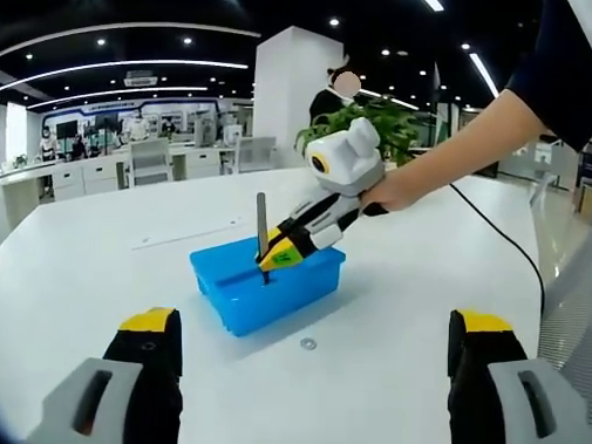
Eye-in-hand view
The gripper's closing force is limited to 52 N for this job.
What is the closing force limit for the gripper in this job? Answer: The closing force limit is 52 N.
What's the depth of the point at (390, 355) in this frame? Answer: 20.6 centimetres
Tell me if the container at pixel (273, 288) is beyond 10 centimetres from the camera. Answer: Yes
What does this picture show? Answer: A person uses a white, black and yellow hand-held gripper to hold a thin grey object over a blue plastic container on a white table.
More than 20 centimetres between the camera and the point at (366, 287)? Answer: Yes
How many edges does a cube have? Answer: A cube has 12 edges.
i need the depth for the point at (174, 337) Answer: 8.8 centimetres
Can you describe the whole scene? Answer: A hand reaches in from the right with a hand-held gripper, holding a thin grey stick-like object at a blue container on a white table. Two black jaws with yellow tips frame the bottom of the view, and a small ring-shaped item lies on the table. Behind the table are a green plant, a white pillar, chairs, desks and people in a large office with a dark ceiling and bright strip lights.
